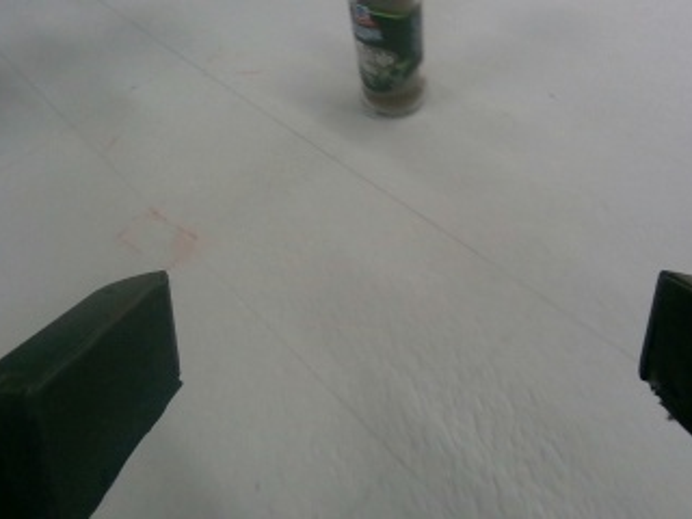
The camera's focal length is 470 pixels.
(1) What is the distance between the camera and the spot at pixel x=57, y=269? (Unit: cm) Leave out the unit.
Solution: 25.8
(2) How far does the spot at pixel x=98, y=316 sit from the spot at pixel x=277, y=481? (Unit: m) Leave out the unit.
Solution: 0.134
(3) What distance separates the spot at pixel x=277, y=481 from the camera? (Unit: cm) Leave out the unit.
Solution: 18.2
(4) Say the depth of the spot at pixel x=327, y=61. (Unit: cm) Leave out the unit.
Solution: 32.2
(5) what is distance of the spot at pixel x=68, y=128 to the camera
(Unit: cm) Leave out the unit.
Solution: 32.3
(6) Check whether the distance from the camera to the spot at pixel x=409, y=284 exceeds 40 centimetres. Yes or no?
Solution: no
